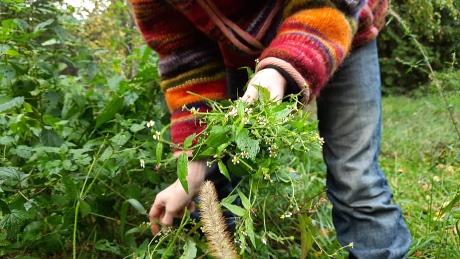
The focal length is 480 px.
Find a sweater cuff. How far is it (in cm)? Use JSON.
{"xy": [288, 76], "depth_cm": 83.6}
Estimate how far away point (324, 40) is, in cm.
89.3
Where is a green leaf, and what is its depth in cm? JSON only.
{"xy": [183, 170], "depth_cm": 70.4}
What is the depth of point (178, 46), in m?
1.09
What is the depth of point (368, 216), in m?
1.07
